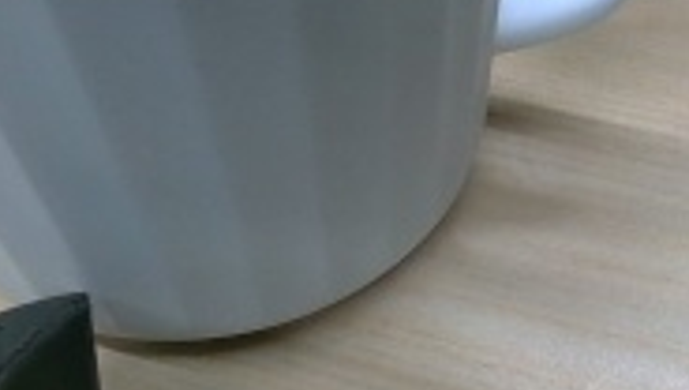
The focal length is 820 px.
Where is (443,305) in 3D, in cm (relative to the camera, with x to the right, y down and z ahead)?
(1.4, 1.5, 11.0)

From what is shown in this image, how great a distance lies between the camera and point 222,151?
8.0 cm

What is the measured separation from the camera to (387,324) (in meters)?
0.109

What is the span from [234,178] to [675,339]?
63 mm

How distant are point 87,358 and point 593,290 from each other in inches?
2.62

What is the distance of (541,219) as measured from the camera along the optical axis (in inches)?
4.68

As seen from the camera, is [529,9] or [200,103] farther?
[529,9]

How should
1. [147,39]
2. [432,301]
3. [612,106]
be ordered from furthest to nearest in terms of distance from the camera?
[612,106]
[432,301]
[147,39]

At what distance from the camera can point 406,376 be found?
104 mm

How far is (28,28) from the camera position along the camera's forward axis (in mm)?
67

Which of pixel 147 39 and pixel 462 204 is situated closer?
pixel 147 39

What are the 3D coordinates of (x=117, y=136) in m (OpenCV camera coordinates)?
(-0.020, -0.005, 0.076)

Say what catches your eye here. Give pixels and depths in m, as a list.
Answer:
- white mug (125, 50): 0.069 m

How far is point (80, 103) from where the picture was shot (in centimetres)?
7.3

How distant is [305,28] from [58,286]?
0.038 meters

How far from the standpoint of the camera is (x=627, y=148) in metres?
0.127

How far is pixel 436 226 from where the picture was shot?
119 mm

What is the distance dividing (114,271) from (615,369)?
6.3 centimetres
